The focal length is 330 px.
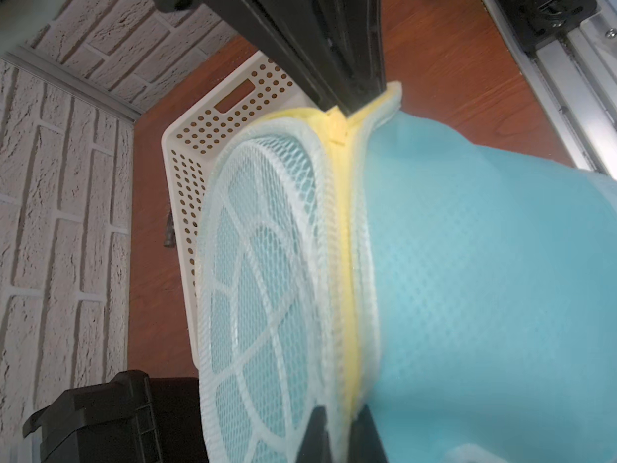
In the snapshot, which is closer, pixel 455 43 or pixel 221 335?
pixel 221 335

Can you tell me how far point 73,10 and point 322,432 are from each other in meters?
0.813

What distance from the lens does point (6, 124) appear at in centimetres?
63.1

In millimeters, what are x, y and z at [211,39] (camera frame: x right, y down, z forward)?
(-197, -374, 713)

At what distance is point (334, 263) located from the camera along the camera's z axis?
0.274ft

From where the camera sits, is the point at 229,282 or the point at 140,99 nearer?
the point at 229,282

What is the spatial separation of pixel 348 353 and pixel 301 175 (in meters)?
0.049

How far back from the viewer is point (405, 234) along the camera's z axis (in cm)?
9.2

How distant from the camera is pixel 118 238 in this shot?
71.9cm

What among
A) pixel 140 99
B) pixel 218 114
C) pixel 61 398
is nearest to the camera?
pixel 61 398

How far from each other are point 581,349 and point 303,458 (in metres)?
0.093

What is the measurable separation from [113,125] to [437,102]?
712mm

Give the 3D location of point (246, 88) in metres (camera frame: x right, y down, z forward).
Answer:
(-0.092, -0.204, 0.518)

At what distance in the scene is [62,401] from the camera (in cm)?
37.0

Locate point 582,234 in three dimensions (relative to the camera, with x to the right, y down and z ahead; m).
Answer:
(0.101, 0.001, 0.113)

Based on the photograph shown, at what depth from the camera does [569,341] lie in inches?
3.88

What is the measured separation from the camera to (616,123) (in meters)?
0.287

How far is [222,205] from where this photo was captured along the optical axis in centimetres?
18.1

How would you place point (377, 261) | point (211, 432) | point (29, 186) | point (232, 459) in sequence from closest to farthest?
1. point (377, 261)
2. point (232, 459)
3. point (211, 432)
4. point (29, 186)

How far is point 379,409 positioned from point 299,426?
4.2 cm

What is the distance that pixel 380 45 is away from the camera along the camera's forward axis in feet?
0.395

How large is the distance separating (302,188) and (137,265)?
0.688 m

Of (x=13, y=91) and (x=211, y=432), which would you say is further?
(x=13, y=91)
